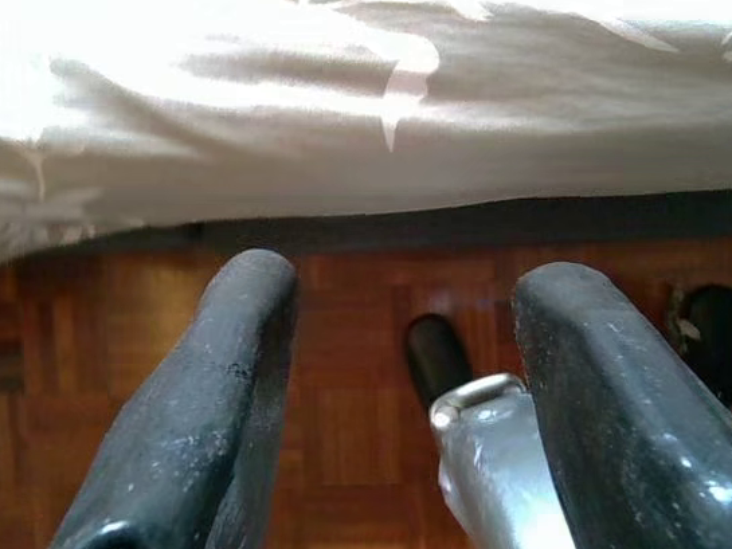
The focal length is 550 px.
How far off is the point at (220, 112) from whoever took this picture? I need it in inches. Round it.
about 10 inches
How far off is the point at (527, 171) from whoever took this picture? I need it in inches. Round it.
about 11 inches
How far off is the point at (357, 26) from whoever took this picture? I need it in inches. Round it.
about 10 inches
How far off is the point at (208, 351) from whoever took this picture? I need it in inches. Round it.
about 3 inches
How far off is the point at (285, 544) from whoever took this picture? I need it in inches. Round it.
about 29 inches
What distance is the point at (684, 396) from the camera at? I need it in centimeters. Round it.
about 6 centimeters
